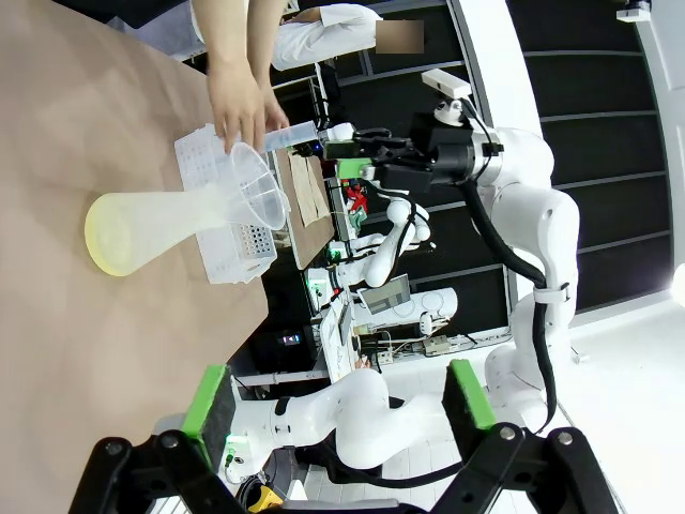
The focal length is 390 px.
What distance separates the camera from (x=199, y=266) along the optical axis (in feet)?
2.15

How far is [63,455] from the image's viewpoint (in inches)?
10.93

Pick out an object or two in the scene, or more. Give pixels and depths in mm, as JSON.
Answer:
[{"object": "flask", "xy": [162, 220], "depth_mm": 393}]

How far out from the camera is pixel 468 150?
1.498ft

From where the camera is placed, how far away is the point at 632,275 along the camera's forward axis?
13.792 feet

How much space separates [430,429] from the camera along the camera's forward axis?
2.307ft

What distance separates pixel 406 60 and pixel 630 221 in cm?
356.5

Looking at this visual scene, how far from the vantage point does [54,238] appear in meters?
0.33

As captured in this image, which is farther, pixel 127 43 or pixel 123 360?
pixel 127 43

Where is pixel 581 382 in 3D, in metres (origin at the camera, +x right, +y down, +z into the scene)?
(2.470, 1.220, 3.319)

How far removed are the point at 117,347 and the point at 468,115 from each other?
525 mm

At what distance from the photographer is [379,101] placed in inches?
173.57

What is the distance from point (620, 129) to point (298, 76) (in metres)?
4.12

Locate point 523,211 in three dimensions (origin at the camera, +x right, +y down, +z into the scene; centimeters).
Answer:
(23.7, -6.8, 46.2)

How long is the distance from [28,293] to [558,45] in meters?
5.23

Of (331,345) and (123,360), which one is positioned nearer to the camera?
(123,360)

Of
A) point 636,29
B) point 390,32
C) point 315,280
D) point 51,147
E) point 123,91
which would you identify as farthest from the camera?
point 636,29

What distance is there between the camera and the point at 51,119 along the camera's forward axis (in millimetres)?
333
